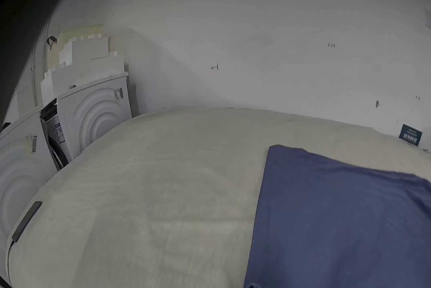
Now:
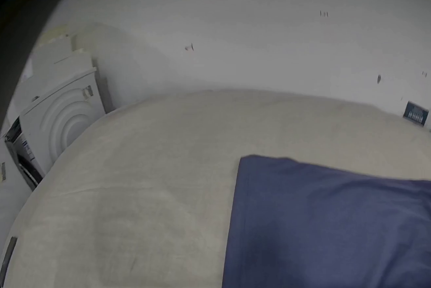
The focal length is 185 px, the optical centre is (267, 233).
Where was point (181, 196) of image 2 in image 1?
[222, 172]
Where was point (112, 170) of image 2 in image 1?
[155, 154]
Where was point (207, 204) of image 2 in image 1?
[243, 178]
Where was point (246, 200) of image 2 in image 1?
[272, 177]
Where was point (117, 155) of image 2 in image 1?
[157, 145]
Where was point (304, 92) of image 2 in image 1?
[312, 115]
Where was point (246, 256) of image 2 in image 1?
[274, 207]
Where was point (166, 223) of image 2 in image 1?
[210, 186]
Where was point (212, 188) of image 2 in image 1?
[245, 169]
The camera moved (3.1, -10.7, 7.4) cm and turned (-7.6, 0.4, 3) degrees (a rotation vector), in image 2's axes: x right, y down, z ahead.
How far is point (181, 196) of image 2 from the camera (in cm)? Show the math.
Same point in image 1: (222, 172)
Lens distortion: too large to triangulate
Depth by eye ≈ 26.4 cm
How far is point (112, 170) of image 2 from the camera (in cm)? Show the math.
Same point in image 1: (155, 154)
Lens distortion: too large to triangulate
Depth by eye ≈ 30.6 cm
